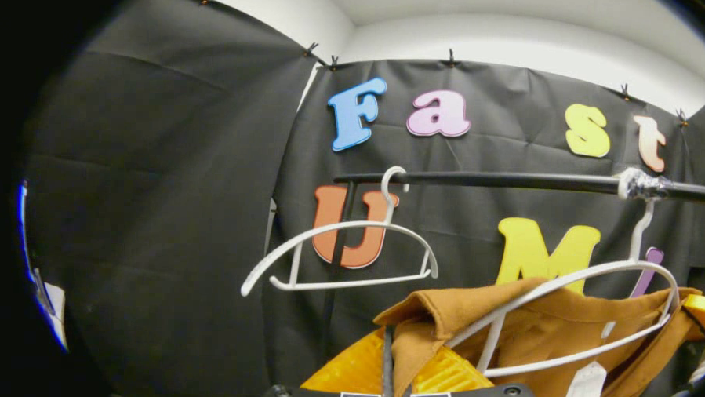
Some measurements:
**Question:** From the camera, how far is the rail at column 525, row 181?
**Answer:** That's 7.7 inches.

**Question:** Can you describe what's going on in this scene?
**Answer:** A clothes rail stands in front of a black sheet decorated with colourful cut-out letters. One white hanger on it is empty, while another is at the collar of a brown garment. Parts of a gripper with orange-yellow pieces show along the bottom edge.

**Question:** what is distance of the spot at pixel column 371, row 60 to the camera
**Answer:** Somewhere near 41.2 inches.

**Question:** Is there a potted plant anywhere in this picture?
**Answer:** No, there is no potted plant in view.

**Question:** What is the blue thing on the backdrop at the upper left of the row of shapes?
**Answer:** It is a blue cut-out letter F.

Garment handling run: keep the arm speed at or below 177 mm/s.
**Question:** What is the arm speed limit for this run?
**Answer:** 177 mm/s

